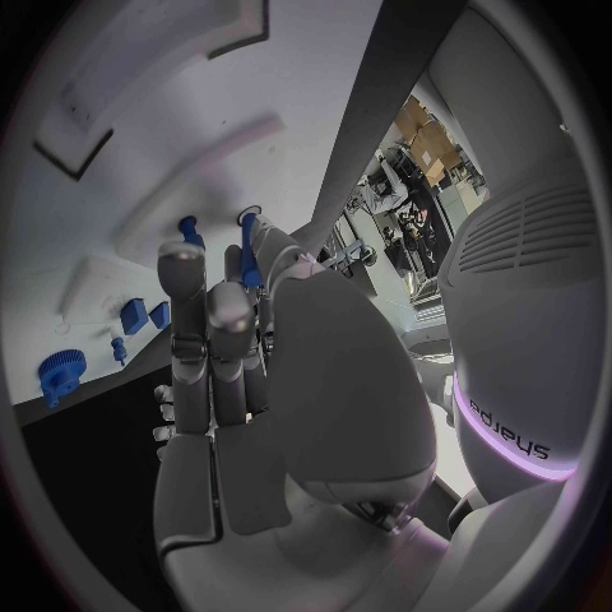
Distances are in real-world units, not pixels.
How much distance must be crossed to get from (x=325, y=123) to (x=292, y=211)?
93 mm

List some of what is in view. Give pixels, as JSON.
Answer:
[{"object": "slim blue pin", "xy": [249, 251]}]

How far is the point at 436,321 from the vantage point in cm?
282.8

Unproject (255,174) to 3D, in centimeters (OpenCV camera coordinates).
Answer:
(-2.9, -6.5, 9.3)

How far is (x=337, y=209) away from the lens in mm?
276

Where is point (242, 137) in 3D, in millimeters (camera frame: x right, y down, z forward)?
(-30, -68, 68)

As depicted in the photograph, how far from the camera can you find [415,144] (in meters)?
1.37

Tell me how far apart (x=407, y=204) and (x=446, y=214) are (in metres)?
0.65

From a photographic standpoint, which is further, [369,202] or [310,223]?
[369,202]

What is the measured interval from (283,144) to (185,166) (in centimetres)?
5.6

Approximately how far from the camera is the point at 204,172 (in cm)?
6.8

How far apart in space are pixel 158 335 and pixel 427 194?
2883 millimetres

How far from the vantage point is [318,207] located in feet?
0.72

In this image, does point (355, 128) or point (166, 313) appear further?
point (166, 313)

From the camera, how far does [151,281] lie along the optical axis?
10.1cm

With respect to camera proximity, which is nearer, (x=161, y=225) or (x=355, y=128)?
(x=161, y=225)

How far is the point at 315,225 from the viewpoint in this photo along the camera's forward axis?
280 millimetres

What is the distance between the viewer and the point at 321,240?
39.9 centimetres
